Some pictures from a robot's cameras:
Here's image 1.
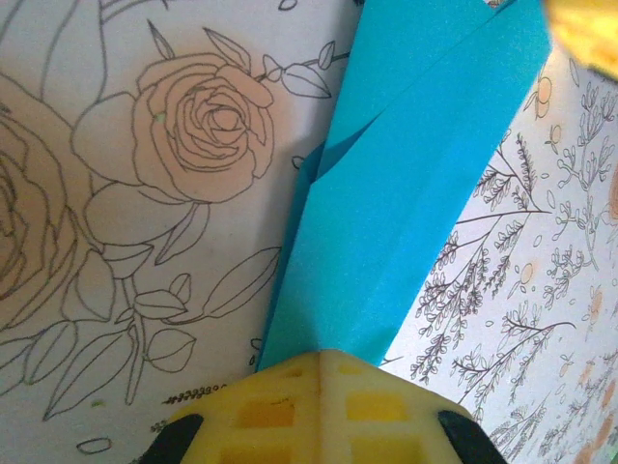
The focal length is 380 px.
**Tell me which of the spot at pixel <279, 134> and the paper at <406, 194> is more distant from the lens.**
the paper at <406, 194>

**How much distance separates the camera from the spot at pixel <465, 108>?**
102 mm

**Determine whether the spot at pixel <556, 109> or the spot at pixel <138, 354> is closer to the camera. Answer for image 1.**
the spot at pixel <138, 354>

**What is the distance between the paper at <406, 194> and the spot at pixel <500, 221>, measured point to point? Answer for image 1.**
54 mm

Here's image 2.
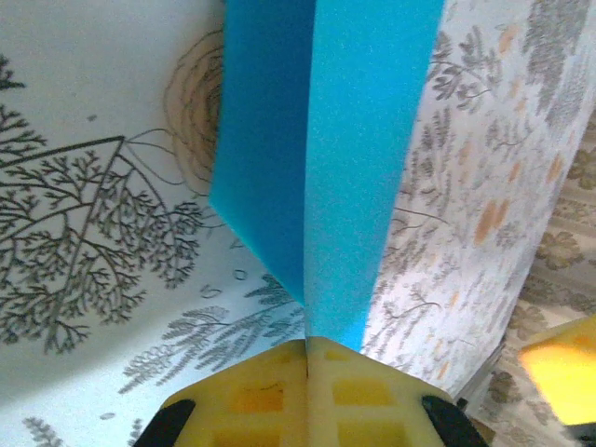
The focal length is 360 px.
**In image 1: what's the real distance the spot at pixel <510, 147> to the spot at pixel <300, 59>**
86 mm

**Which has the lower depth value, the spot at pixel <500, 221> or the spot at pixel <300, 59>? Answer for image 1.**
the spot at pixel <300, 59>

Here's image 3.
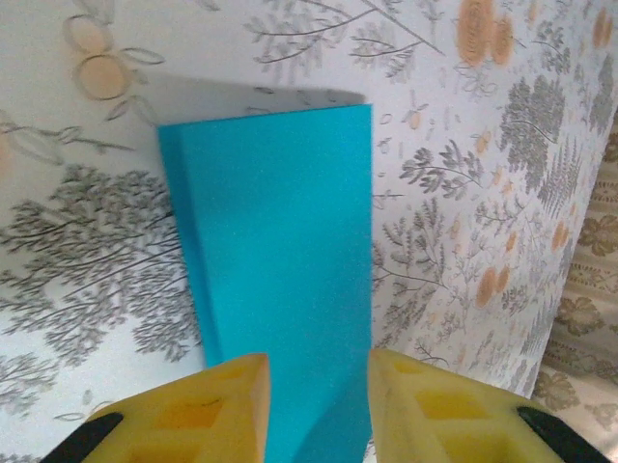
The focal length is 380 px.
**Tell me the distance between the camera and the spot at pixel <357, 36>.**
158 mm

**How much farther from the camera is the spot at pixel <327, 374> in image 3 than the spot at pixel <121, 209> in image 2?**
105 mm

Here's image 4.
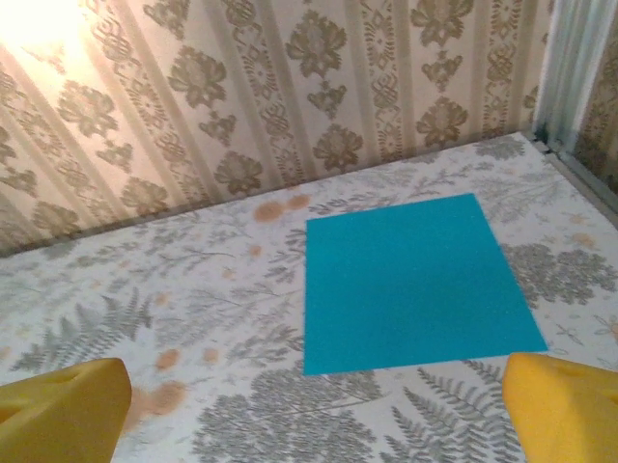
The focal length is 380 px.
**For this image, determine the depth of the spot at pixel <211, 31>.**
405 mm

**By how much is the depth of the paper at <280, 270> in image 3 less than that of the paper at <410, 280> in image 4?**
220 mm

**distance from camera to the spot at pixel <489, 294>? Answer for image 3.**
352 mm

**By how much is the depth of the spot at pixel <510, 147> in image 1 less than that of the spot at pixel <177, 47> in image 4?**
287 mm

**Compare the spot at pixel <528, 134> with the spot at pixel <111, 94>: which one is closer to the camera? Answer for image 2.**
the spot at pixel <111, 94>

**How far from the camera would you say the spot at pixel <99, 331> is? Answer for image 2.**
83 mm

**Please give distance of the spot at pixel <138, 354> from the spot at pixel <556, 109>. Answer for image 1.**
155 mm

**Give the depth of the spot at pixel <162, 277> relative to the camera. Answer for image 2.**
90 mm

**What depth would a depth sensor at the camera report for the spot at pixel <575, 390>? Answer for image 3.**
619 mm

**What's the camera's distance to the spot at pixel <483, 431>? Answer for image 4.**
261 mm

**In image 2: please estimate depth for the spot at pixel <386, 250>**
177 mm

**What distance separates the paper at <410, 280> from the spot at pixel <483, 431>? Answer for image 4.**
142 mm

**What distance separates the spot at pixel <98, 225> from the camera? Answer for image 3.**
107 mm

